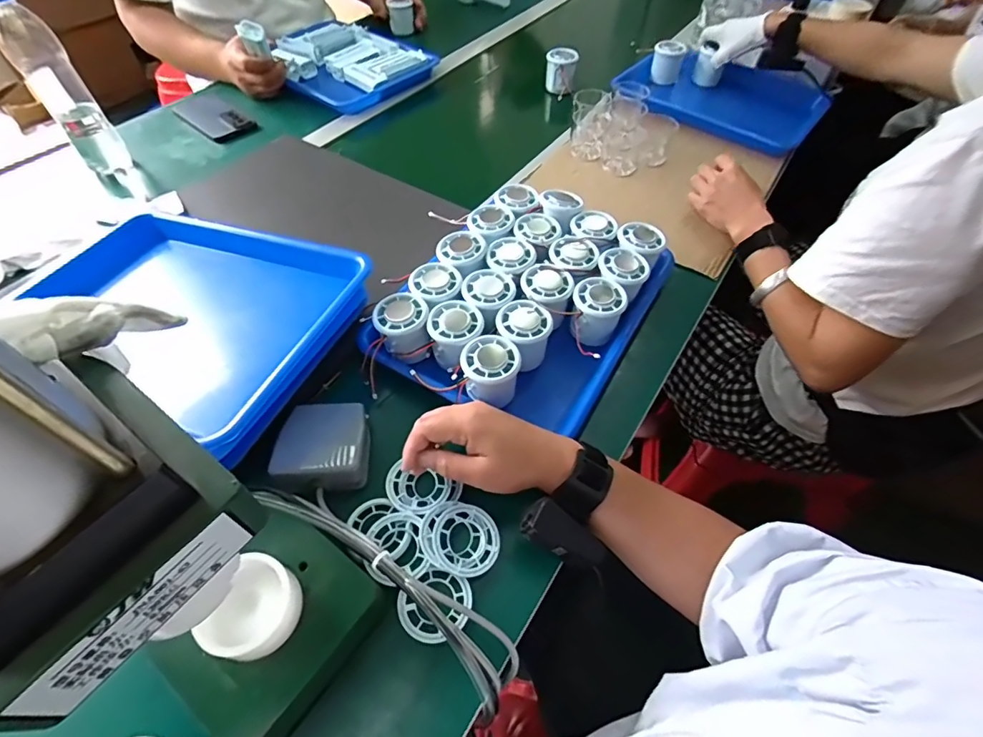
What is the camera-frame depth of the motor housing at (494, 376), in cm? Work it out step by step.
Edges: (494, 334), (494, 406)
Real size across the line of sight ≈ 7.0 cm
Apparent size = 406 - 334 = 72 px
Focal length ≈ 480 px
Distance from the camera = focal length * real size / apparent size = 480 * 7.0 / 72 = 46.7 cm
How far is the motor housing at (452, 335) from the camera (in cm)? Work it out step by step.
Edges: (451, 300), (451, 369)
Real size across the line of sight ≈ 7.1 cm
Apparent size = 369 - 300 = 69 px
Distance from the camera = focal length * real size / apparent size = 480 * 7.1 / 69 = 49.4 cm
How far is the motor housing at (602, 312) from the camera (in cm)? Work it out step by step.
Edges: (598, 276), (598, 347)
Real size across the line of sight ≈ 7.6 cm
Apparent size = 347 - 276 = 71 px
Distance from the camera = focal length * real size / apparent size = 480 * 7.6 / 71 = 51.4 cm
